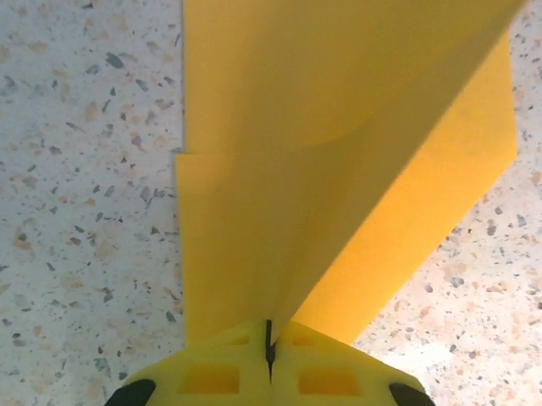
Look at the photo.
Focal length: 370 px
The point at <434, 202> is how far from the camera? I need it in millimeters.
approx. 105 millimeters
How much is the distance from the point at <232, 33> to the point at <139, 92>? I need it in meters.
approx. 0.030 meters
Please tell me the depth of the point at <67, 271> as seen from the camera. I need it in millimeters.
approx. 93 millimeters
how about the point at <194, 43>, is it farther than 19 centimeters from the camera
no
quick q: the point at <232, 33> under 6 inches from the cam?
yes
